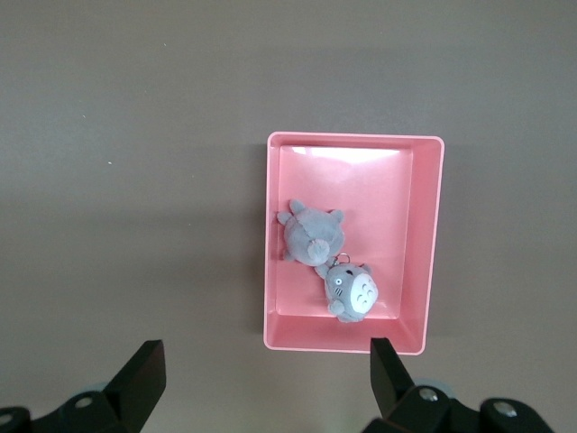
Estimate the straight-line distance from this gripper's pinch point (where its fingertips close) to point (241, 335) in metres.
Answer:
0.50

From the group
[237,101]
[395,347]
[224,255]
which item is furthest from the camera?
[224,255]

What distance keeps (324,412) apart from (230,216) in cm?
40.8

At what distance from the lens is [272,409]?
0.65 m

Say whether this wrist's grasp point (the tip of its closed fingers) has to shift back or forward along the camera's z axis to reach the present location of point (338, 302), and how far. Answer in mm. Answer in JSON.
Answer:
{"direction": "forward", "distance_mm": 372}

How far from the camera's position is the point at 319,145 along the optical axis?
571mm

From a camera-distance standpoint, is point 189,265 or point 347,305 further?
point 189,265

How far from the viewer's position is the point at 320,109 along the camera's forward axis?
0.56m

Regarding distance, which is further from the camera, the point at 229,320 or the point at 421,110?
the point at 229,320

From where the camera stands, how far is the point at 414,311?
551 millimetres

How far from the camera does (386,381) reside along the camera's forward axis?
4.83 inches

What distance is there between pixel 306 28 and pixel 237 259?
0.39 metres

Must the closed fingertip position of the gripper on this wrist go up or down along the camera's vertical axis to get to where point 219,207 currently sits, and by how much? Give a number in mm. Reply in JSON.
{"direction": "up", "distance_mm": 77}

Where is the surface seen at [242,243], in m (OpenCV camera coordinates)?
(-0.082, 0.043, 0.604)

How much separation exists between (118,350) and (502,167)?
75.0cm

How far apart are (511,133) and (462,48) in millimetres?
158

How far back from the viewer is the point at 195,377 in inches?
25.56

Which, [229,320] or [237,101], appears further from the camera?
[229,320]

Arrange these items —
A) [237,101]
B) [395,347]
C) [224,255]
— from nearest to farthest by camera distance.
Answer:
1. [395,347]
2. [237,101]
3. [224,255]

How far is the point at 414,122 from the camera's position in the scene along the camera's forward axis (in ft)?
1.84

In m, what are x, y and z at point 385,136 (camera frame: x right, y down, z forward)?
(0.129, -0.110, 0.473)

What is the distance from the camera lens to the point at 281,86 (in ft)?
1.84

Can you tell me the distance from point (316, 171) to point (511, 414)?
1.653 feet

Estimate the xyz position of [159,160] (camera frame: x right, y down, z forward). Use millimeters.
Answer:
(-221, -97, 586)

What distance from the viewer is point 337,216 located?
558mm

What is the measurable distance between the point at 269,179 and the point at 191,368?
0.40 meters

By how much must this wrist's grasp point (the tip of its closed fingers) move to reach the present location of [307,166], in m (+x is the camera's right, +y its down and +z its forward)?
(0.039, -0.145, 0.414)
